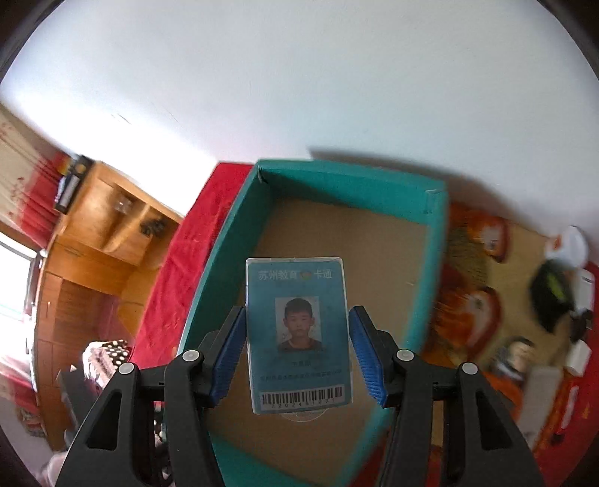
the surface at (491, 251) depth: 6.5 in.
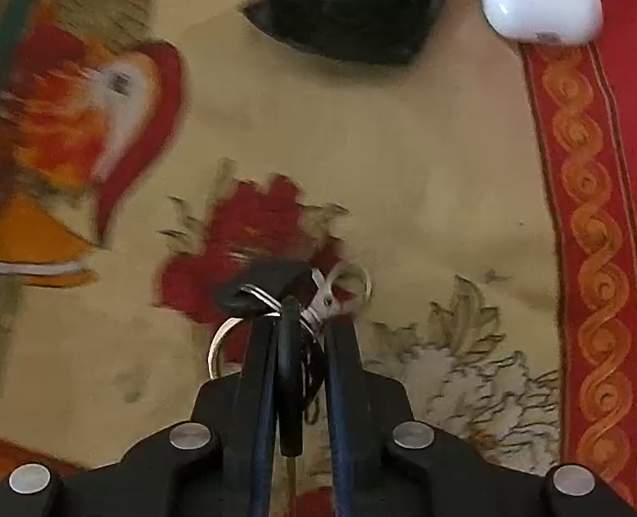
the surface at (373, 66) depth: 7.8 in.
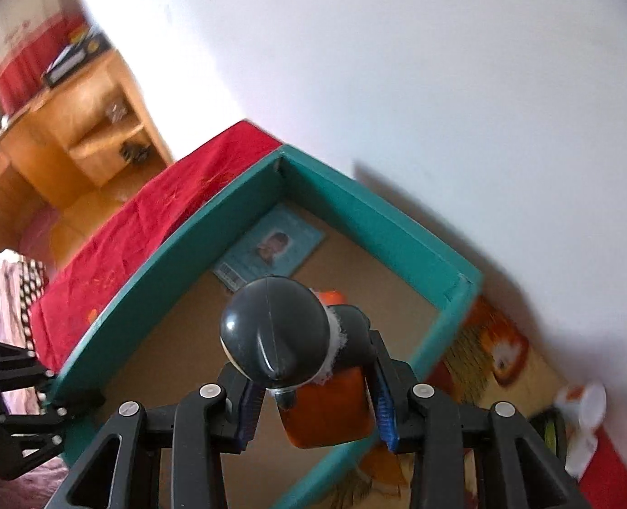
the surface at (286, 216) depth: 9.5 in.
